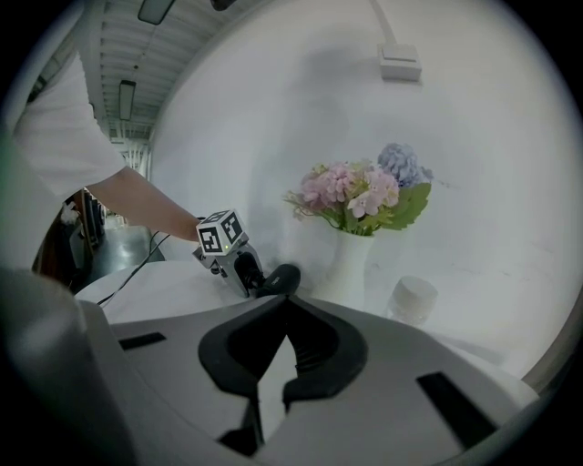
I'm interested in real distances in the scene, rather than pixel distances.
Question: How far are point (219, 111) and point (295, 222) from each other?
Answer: 0.602 metres

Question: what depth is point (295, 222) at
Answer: 0.341 metres

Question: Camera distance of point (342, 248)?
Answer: 0.191 metres

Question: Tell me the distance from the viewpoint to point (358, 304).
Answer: 0.195 metres

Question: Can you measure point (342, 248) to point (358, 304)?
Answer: 0.102 metres

